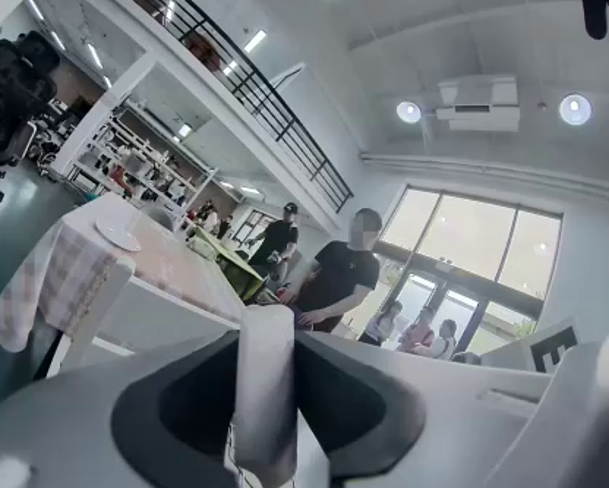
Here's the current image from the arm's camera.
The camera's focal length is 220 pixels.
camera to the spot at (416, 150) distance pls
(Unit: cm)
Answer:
512 centimetres
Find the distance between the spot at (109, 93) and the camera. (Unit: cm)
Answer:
197 centimetres
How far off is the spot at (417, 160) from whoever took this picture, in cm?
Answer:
483 centimetres
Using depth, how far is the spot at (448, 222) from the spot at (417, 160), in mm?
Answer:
1561 millimetres
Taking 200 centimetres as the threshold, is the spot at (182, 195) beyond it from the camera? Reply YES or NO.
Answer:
YES
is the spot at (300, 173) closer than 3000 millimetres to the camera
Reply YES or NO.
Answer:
NO
